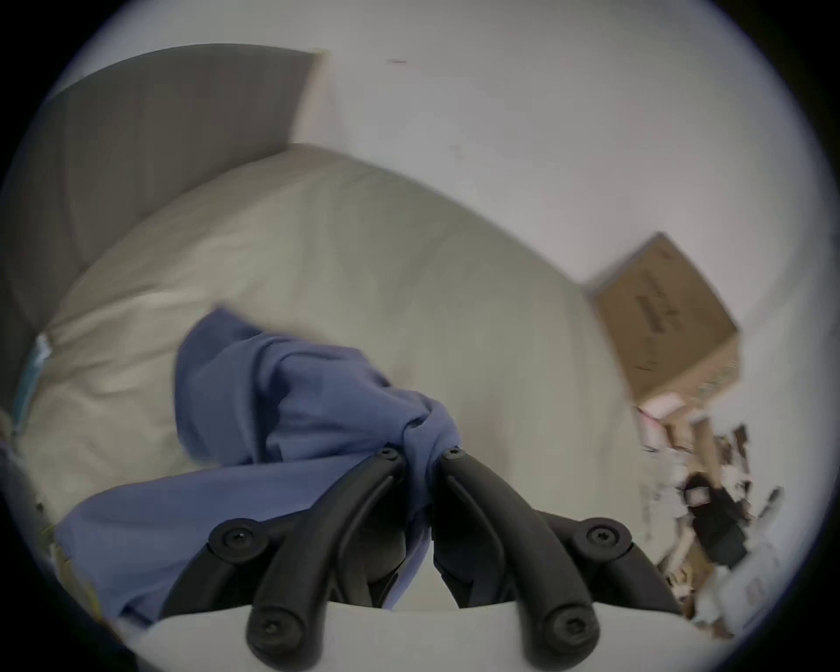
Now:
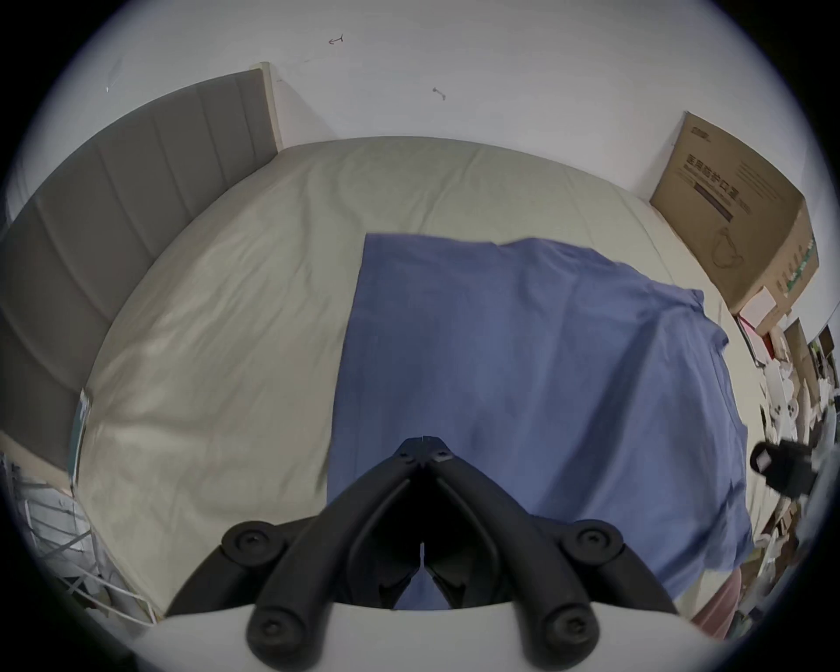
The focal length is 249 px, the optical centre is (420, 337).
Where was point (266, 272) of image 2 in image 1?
[266, 291]
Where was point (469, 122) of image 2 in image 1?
[469, 185]
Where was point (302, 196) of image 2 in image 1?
[307, 216]
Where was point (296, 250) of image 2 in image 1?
[296, 278]
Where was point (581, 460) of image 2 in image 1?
hidden
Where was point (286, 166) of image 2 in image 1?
[296, 169]
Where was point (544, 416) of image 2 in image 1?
hidden
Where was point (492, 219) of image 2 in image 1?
[459, 298]
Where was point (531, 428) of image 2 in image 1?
hidden
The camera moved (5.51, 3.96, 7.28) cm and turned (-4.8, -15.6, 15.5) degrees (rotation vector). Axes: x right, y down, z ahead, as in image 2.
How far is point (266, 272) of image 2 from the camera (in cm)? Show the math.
Same point in image 1: (266, 291)
Lens distortion: too large to triangulate
Depth by eye ≈ 26.8 cm
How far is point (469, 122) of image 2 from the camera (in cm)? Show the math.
Same point in image 1: (469, 185)
Lens distortion: too large to triangulate
Depth by eye ≈ 60.8 cm
